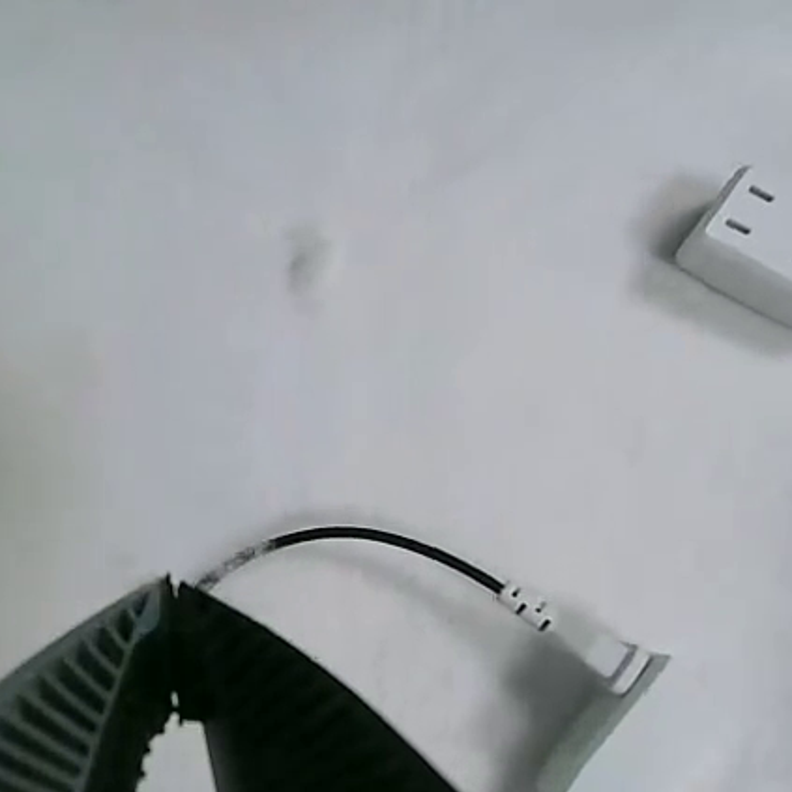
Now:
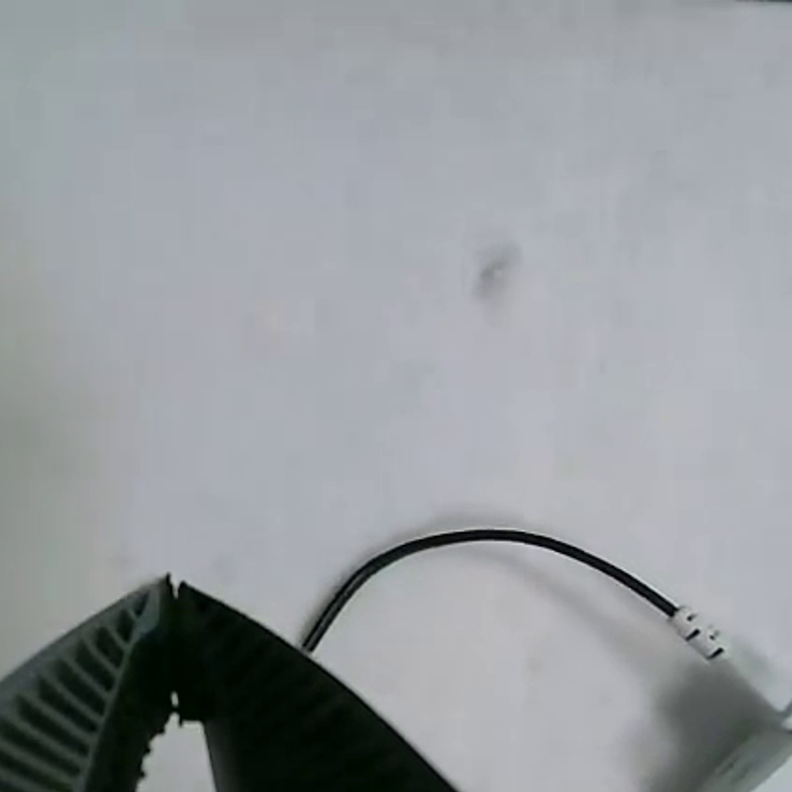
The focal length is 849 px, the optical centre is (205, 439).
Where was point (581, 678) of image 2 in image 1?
[428, 665]
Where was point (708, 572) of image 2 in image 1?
[538, 545]
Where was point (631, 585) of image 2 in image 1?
[465, 568]
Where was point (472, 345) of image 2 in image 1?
[295, 348]
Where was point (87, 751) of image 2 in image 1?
on the gripper
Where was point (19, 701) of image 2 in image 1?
on the gripper
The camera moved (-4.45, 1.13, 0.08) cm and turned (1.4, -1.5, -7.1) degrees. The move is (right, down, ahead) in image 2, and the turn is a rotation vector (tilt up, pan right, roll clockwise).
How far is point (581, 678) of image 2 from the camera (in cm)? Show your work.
Match in image 1: (428, 665)
Lens distortion: small
Without the rotation = (428, 665) rotated by (-1.4, 1.5, 7.1) degrees = (422, 717)
Shift in x = 422 − 581 = -159 px
Pixels from centre = 422 − 205 = 217 px
Depth = (focal length × move right − pixels from centre × move ahead) / shift = (849 × (-4.45) − 217 × 0.08) / (-159) = (-3778.05 − 17.36) / (-159) = -3795.41 / (-159) = 23.9 cm
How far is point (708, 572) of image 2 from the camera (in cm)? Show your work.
Match in image 1: (538, 545)
Lens distortion: small
Without the rotation = (538, 545) rotated by (-1.4, 1.5, 7.1) degrees = (548, 610)
Shift in x = 548 − 708 = -160 px
Pixels from centre = 548 − 205 = 343 px
Depth = (focal length × move right − pixels from centre × move ahead) / shift = (849 × (-4.45) − 343 × 0.08) / (-160) = (-3778.05 − 27.44) / (-160) = -3805.49 / (-160) = 23.8 cm
